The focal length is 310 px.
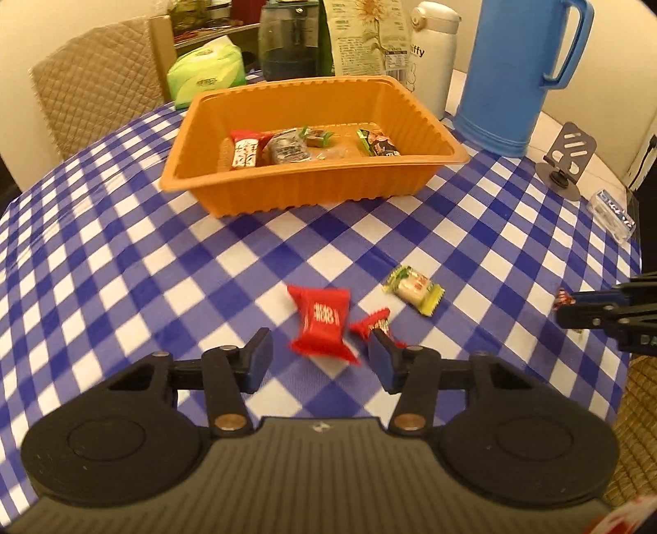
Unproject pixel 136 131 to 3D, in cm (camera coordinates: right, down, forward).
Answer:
(-30.7, -21.4, 41.1)

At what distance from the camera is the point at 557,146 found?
0.306m

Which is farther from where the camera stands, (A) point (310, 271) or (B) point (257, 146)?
(B) point (257, 146)

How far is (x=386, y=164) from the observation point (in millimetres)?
234

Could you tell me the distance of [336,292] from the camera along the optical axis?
0.227 meters

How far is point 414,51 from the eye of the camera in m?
0.344

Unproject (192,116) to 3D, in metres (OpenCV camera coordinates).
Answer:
(-0.144, -0.160, 0.295)

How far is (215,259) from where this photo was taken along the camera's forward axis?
0.251m

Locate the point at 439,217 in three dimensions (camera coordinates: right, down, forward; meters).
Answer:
(0.118, -0.042, 0.288)

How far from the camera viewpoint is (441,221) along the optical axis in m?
0.285

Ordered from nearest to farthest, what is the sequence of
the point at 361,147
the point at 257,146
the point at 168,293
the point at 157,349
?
1. the point at 157,349
2. the point at 168,293
3. the point at 257,146
4. the point at 361,147

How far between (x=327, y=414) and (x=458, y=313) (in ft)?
0.418

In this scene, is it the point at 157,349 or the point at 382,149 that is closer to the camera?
the point at 157,349

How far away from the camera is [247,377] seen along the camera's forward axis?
93mm

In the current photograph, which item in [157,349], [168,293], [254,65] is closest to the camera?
[157,349]

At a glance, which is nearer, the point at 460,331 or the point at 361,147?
the point at 460,331

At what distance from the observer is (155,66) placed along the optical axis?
0.752 metres

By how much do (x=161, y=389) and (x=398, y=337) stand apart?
0.176 meters

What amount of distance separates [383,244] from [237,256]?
126mm

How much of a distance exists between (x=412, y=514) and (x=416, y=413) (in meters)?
0.029

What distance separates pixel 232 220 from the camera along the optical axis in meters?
0.281

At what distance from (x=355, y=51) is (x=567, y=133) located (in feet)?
1.106

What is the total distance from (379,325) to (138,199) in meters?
0.293
